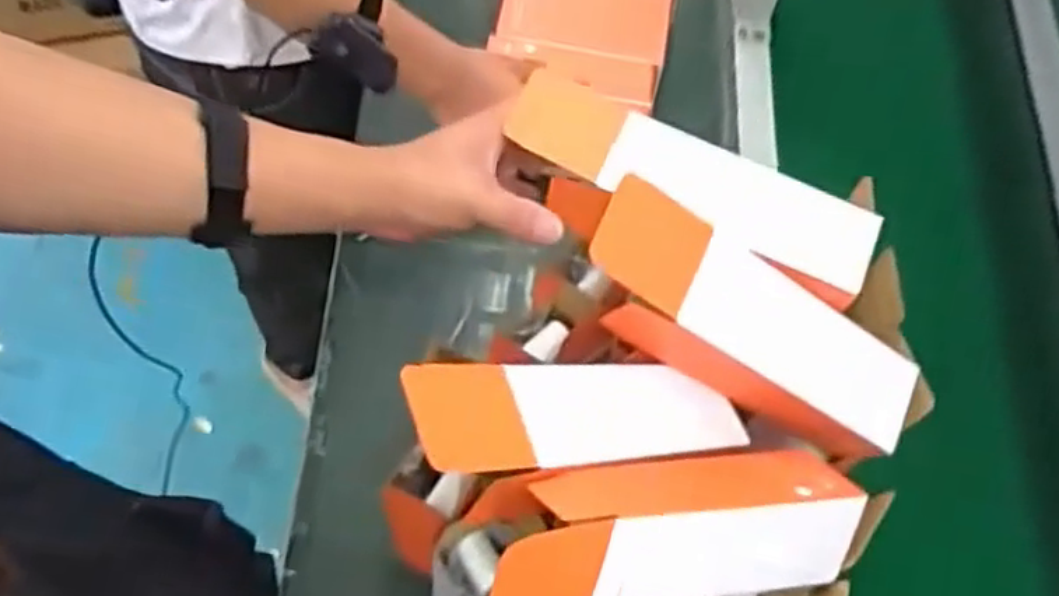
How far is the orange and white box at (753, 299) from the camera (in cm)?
56.5
